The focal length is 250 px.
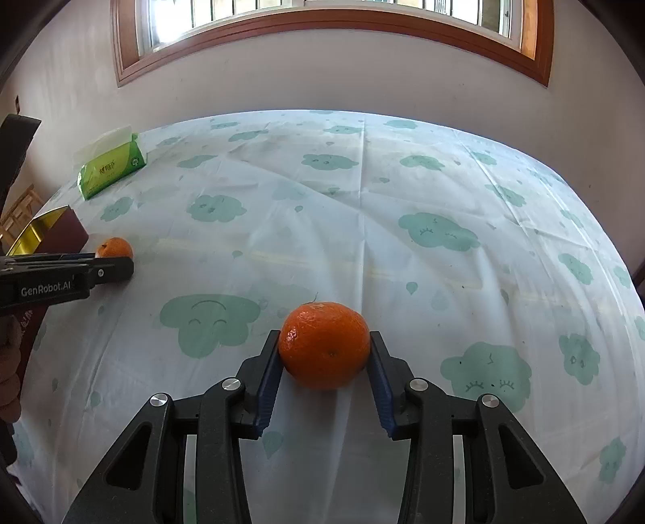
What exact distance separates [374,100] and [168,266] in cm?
67.6

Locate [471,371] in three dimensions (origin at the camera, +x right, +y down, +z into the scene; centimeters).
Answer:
(8.2, 5.4, 11.2)

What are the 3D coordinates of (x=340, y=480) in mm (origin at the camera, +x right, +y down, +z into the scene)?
(8, 93, 82)

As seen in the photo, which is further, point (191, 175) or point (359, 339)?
point (191, 175)

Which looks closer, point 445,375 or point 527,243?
point 445,375

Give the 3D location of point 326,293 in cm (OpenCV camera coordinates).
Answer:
(0.2, 1.2, 14.9)

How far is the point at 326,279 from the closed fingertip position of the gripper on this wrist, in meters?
0.04

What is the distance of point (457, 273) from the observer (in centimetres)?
15.7

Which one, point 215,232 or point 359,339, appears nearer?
point 359,339

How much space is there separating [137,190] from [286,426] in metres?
0.34

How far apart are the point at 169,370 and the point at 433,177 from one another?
30.3 cm

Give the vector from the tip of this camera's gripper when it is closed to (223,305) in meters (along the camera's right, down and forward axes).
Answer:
(-0.062, -0.016, 0.015)

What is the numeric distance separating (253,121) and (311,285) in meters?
0.41

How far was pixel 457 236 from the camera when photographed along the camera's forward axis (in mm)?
182

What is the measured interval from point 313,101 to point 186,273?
666 mm

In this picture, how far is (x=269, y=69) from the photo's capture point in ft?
1.74

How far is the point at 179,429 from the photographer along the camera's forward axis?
60 millimetres

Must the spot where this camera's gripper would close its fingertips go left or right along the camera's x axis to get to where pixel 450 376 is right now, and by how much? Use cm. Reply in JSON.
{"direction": "right", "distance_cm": 6.7}

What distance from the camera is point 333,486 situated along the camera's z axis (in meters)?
0.08

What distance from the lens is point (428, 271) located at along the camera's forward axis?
158mm

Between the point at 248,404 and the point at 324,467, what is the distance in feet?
0.18

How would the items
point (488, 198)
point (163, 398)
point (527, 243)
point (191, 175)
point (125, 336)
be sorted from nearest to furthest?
1. point (163, 398)
2. point (125, 336)
3. point (527, 243)
4. point (488, 198)
5. point (191, 175)

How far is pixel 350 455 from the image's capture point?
9.0 centimetres

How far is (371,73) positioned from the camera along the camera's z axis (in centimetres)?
50.4

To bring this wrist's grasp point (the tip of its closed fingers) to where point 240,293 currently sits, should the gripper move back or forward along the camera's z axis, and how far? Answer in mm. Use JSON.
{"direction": "forward", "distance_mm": 21}

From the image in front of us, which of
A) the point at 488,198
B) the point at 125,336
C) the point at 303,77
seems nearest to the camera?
the point at 125,336

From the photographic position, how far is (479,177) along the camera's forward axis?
0.26m
